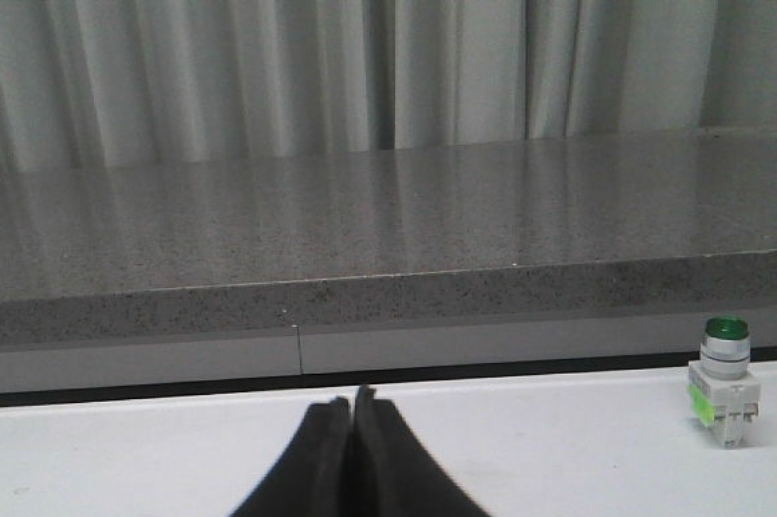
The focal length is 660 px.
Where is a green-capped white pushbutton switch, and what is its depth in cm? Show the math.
Location: (721, 387)
Edges: (710, 318), (736, 445)
Size in the image = √((736 - 710)² + (445 - 318)²) = 130 px
Real size ≈ 8.5 cm
Depth = focal length × real size / size in the image = 660 × 8.5 / 130 = 43.2 cm
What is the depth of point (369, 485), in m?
0.10
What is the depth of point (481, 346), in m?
0.54
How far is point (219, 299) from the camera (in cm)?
51.5
